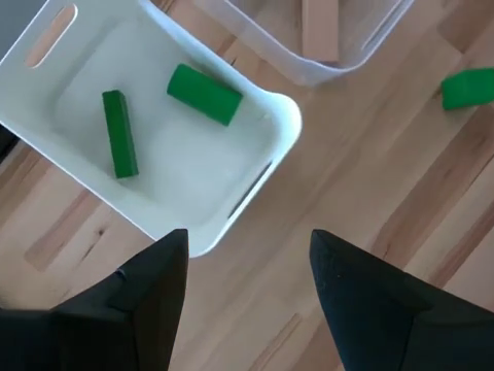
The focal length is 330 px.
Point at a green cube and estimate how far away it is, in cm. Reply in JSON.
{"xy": [469, 88], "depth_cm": 29.5}
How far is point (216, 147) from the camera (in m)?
0.313
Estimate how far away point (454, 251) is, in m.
0.327
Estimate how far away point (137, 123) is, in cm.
30.9
